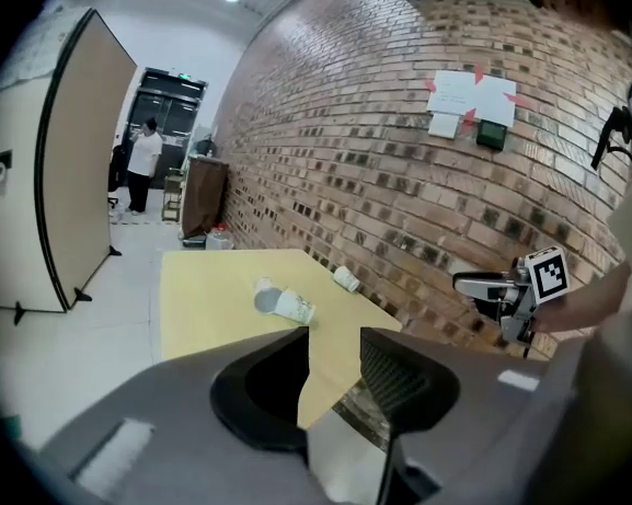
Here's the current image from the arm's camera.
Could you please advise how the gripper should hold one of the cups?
Please close the jaws gently around its sides so that it isn't crushed.
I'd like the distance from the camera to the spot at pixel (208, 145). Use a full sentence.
From where the picture was taken, the spot at pixel (208, 145) is about 2251 mm away.
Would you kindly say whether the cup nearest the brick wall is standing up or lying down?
It is lying on its side.
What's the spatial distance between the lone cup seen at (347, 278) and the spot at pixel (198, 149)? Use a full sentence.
A string stretched from the lone cup seen at (347, 278) to the spot at pixel (198, 149) would measure 3138 mm.
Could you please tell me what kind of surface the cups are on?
A plain yellow tabletop
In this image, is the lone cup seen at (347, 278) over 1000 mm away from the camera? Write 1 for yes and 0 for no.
0
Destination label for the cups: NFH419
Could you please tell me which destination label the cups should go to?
NFH419
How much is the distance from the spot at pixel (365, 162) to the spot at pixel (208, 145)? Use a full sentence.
The spot at pixel (365, 162) and the spot at pixel (208, 145) sit about 2977 mm from each other.
